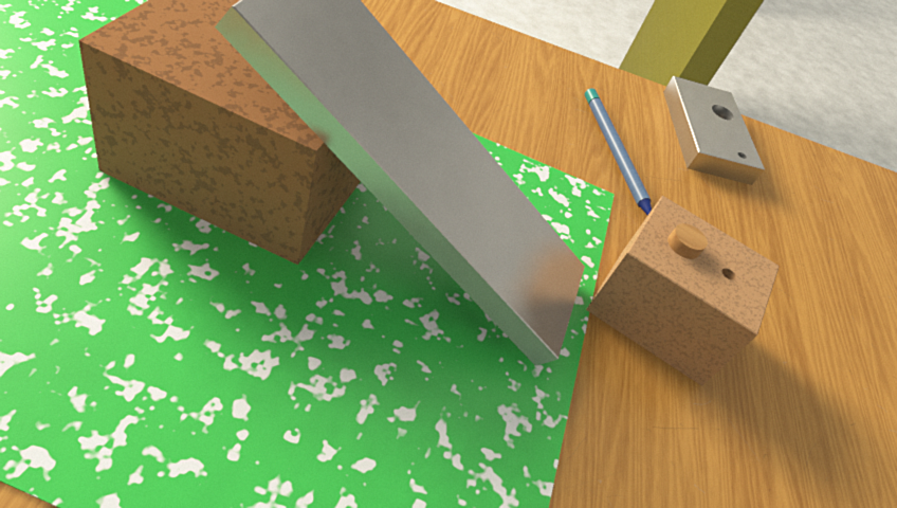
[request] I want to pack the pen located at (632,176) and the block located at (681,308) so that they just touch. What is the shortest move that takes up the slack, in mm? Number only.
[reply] 35
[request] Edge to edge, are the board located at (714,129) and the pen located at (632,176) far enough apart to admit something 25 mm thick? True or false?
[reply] true
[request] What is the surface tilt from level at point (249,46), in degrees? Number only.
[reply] 90
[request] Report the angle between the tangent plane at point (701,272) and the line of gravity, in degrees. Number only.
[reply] 90
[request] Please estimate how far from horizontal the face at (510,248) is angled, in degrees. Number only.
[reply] 30
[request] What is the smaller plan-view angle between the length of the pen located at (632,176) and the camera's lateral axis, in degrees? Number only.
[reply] 80
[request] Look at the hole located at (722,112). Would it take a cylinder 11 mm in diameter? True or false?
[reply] true
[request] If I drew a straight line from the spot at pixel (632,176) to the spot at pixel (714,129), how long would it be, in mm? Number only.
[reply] 95
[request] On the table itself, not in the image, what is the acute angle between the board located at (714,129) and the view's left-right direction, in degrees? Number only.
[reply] 87
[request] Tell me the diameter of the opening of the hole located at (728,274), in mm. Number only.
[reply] 7
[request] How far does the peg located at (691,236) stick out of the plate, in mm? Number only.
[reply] 7
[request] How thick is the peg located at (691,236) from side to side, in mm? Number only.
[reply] 16
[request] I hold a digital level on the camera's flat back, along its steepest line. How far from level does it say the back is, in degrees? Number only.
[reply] 44
